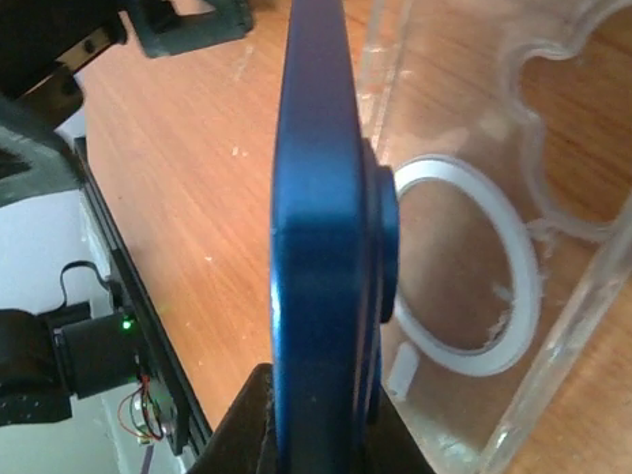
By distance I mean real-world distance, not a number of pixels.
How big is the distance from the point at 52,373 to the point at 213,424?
14.1cm

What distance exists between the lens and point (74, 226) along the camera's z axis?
730mm

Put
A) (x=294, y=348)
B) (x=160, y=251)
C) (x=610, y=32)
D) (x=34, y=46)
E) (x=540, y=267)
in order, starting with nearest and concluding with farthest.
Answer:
(x=294, y=348)
(x=610, y=32)
(x=540, y=267)
(x=34, y=46)
(x=160, y=251)

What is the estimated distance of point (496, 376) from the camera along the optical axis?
133 millimetres

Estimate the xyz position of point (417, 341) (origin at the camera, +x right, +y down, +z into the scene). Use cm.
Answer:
(2.9, 3.0, 15.5)

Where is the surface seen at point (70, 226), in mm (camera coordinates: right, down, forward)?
(-340, -14, 727)

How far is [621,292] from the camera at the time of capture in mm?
101

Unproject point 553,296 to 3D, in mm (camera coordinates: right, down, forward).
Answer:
(50, 12, 114)

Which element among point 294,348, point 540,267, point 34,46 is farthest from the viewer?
point 34,46

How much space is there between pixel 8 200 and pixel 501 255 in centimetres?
14.7

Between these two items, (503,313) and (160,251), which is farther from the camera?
(160,251)

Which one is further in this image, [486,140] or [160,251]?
[160,251]

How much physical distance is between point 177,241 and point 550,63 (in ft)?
0.936

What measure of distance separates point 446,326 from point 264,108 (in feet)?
0.364

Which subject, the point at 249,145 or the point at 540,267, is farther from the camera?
the point at 249,145

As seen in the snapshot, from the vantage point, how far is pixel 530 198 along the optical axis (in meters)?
0.113

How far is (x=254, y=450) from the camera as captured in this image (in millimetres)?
65

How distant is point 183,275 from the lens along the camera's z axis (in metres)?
0.355

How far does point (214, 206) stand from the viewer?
0.911 feet

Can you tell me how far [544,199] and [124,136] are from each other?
1.250ft

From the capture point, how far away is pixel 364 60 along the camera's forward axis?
0.149 m

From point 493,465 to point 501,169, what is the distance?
0.253ft

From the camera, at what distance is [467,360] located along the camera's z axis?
0.458ft
